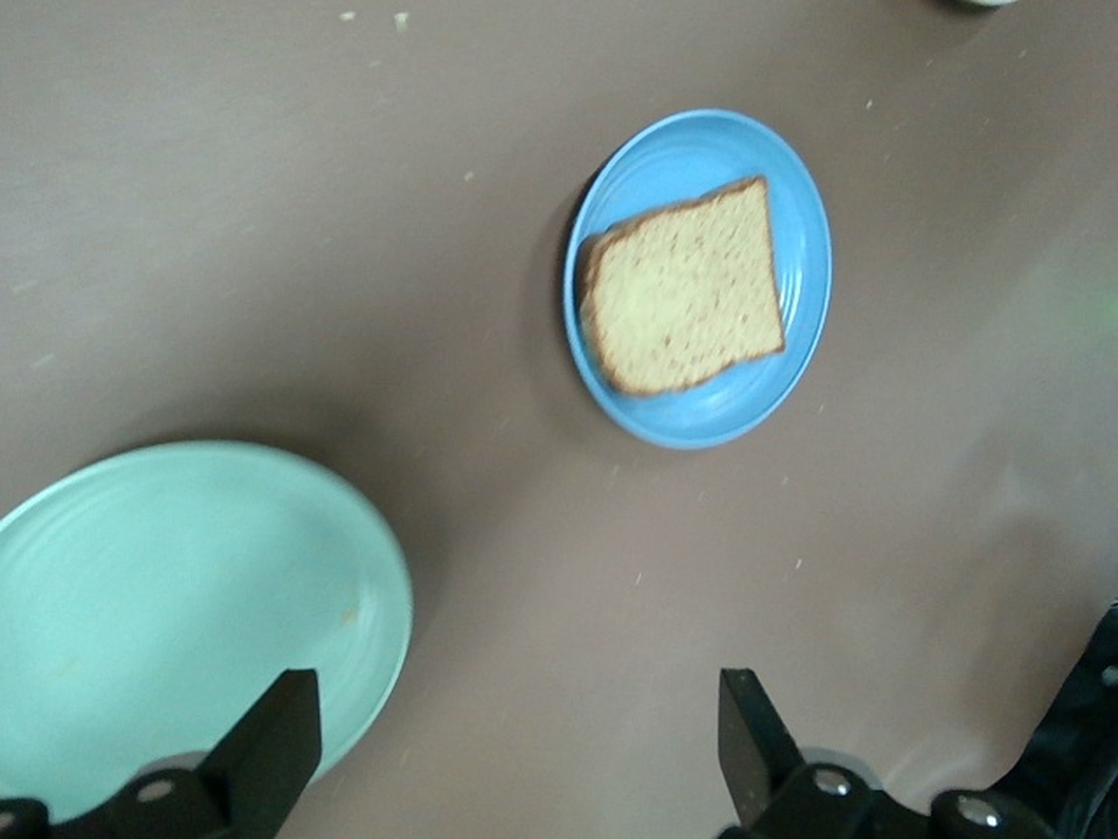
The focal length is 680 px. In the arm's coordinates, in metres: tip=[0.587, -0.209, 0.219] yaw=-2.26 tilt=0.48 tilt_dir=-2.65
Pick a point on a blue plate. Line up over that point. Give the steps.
Blue plate: at (692, 152)
Spot straight below the gripper: (360, 445)
Offset right in the picture ≈ 0.213 m
Offset up in the picture ≈ 0.156 m
Picture right, in the arm's axes = (cos(yaw), sin(yaw)) = (cos(-2.26), sin(-2.26)) = (-0.636, -0.772)
Picture up, in the arm's axes = (-sin(yaw), cos(yaw)) = (0.772, -0.636)
Move = offset right × picture right + offset up × picture up = 0.213 × (-0.636, -0.772) + 0.156 × (0.772, -0.636) = (-0.015, -0.264) m
New position = tip + move = (0.587, -0.209) + (-0.015, -0.264) = (0.572, -0.473) m
Distance to move = √((-0.015)² + (-0.264)²) = 0.264 m
Already lined up (within 0.02 m)? 0.264 ≥ 0.02, so no
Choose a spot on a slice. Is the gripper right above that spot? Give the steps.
Slice: at (682, 305)
Spot straight below the gripper: (360, 445)
Offset right in the picture ≈ 0.190 m
Offset up in the picture ≈ 0.066 m
Picture right, in the arm's axes = (cos(yaw), sin(yaw)) = (cos(-2.26), sin(-2.26)) = (-0.636, -0.772)
Picture up, in the arm's axes = (-sin(yaw), cos(yaw)) = (0.772, -0.636)
Move = offset right × picture right + offset up × picture up = 0.190 × (-0.636, -0.772) + 0.066 × (0.772, -0.636) = (-0.070, -0.189) m
New position = tip + move = (0.587, -0.209) + (-0.070, -0.189) = (0.517, -0.398) m
Distance to move = √((-0.070)² + (-0.189)²) = 0.202 m
Lined up (within 0.02 m)? 0.202 ≥ 0.02, so no
